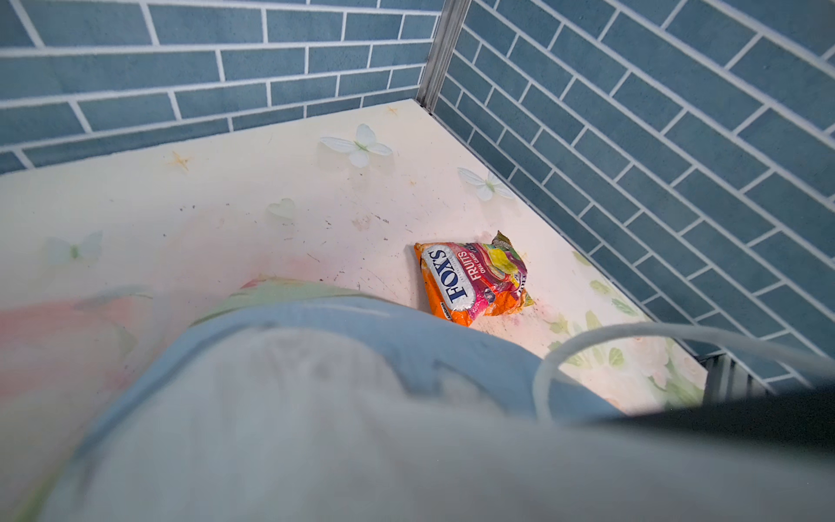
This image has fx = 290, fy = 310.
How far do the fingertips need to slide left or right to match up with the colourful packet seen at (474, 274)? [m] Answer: 0.078 m right
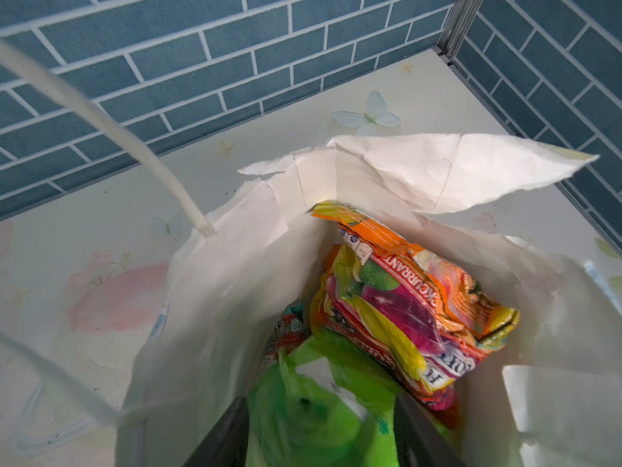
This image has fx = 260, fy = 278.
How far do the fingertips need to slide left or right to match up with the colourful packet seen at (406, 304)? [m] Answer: 0.042 m right
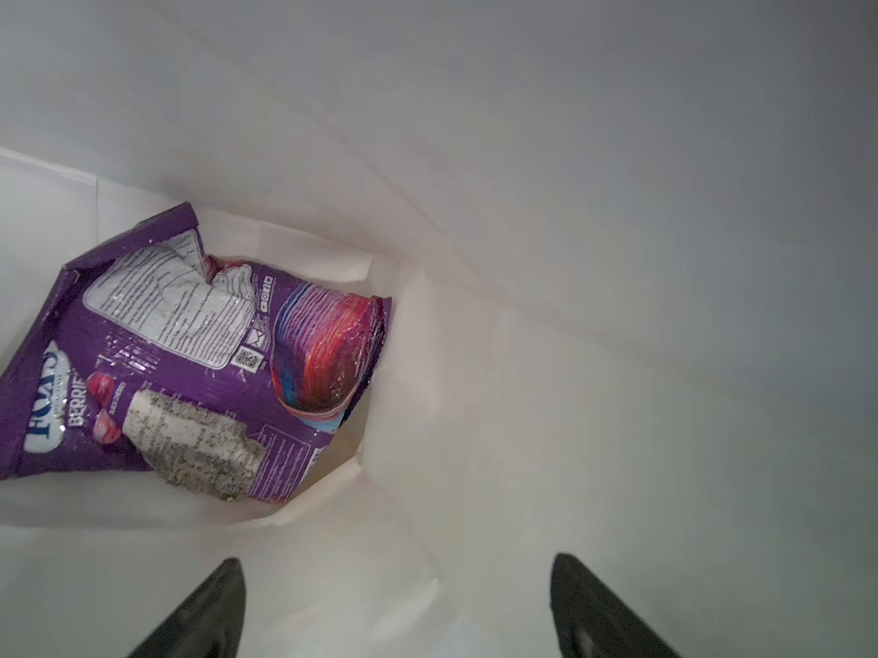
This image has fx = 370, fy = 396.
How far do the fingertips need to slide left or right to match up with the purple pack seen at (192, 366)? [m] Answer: 0.103 m left
